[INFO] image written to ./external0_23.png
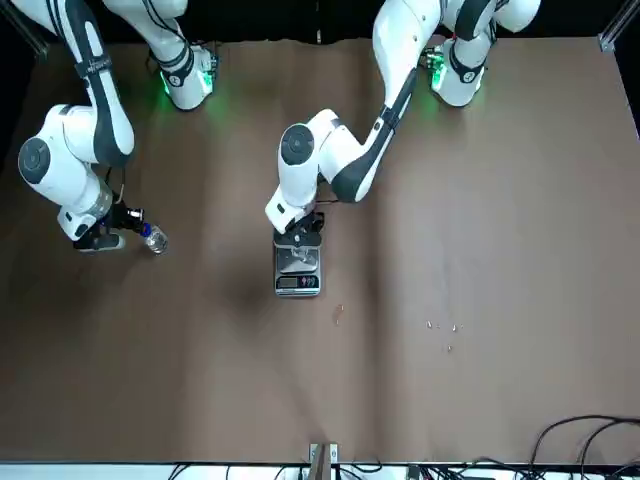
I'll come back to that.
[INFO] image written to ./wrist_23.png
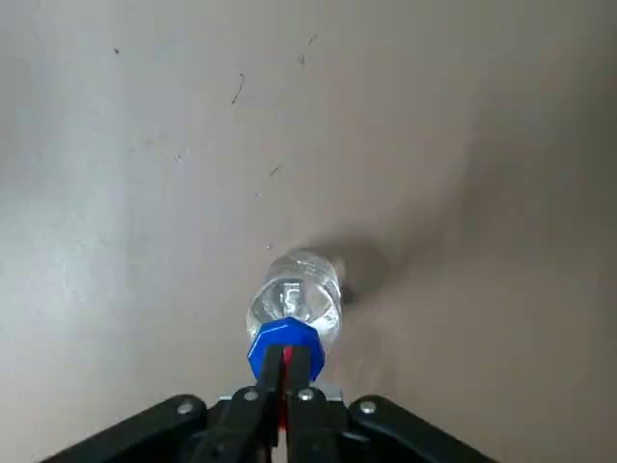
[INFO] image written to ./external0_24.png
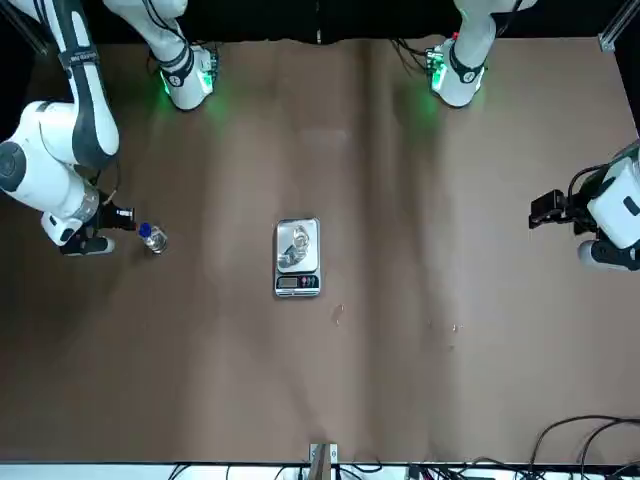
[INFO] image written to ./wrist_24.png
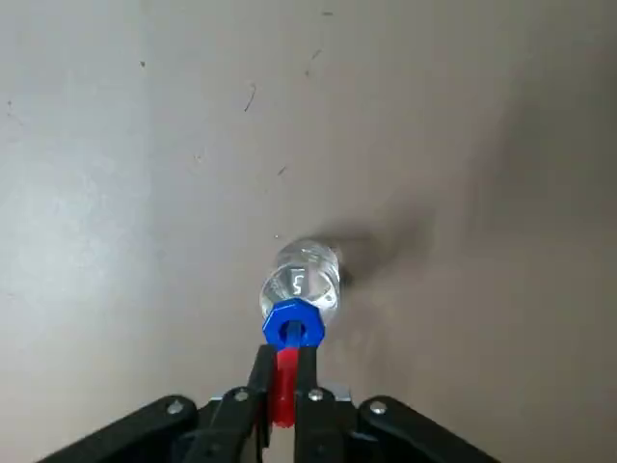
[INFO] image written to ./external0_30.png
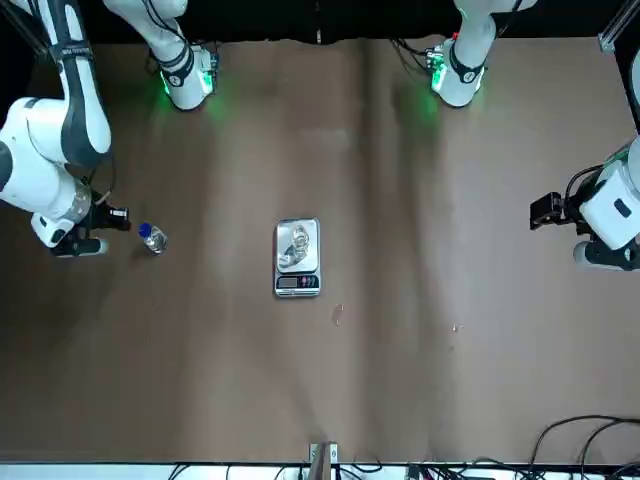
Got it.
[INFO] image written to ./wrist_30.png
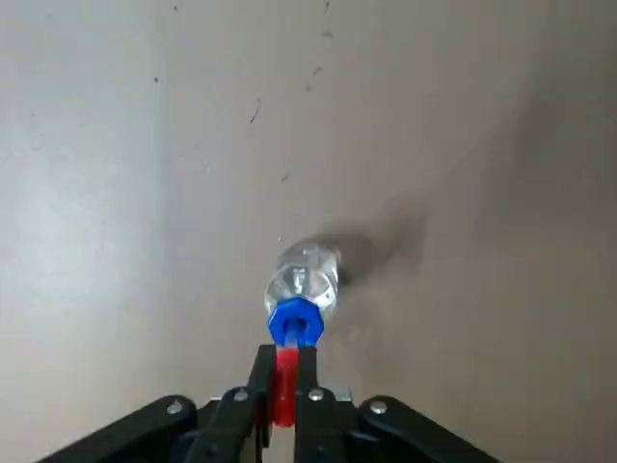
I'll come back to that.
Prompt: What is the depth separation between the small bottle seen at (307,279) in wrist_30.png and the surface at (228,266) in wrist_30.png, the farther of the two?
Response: That's about 0.07 m.

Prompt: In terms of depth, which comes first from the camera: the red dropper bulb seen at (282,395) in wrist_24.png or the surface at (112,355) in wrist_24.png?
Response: I'd say the red dropper bulb seen at (282,395) in wrist_24.png.

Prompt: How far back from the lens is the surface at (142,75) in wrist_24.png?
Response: Somewhere near 0.28 m.

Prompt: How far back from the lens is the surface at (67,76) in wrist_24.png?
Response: Somewhere near 0.29 m.

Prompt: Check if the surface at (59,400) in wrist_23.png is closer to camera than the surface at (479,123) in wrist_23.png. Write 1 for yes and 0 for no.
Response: 0

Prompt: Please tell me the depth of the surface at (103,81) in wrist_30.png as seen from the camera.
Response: About 0.31 m from the camera.

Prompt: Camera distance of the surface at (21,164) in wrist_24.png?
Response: Looks like 0.31 m.

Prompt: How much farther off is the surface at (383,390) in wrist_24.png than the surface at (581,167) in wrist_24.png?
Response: Close to 0.06 m.

